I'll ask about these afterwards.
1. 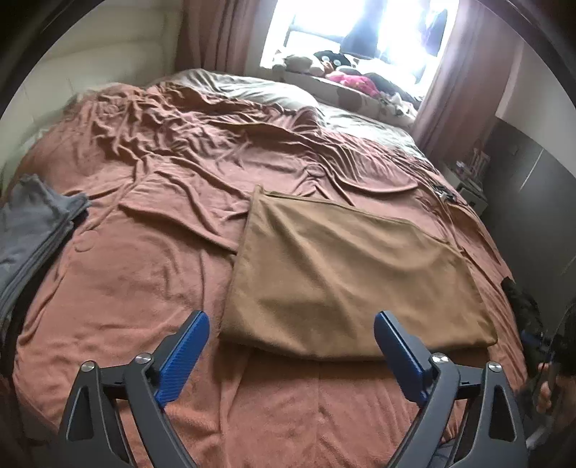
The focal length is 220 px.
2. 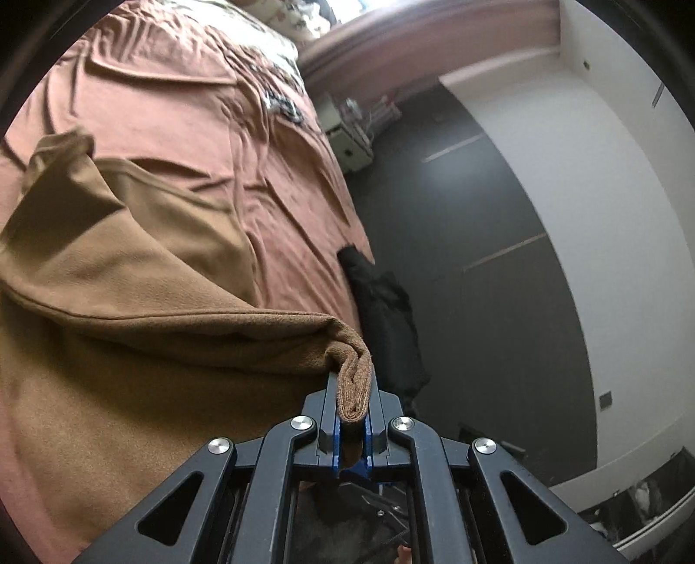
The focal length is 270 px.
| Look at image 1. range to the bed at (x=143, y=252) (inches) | 11 |
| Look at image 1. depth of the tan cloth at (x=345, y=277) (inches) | 13 |
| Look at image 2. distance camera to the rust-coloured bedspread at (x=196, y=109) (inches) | 12 |
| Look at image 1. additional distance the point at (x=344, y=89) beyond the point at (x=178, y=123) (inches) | 26 |
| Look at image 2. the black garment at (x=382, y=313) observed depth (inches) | 21 |
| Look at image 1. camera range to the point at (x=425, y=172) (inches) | 30 |
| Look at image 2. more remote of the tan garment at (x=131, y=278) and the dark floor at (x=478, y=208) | dark floor |
